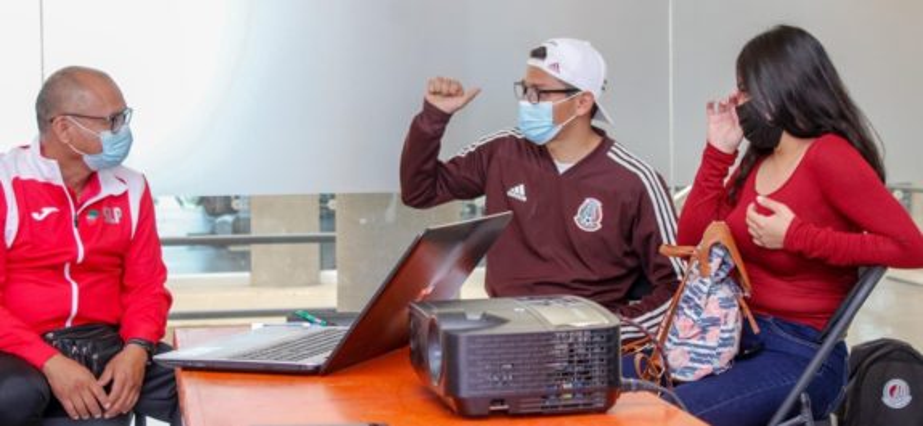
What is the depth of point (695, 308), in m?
2.779
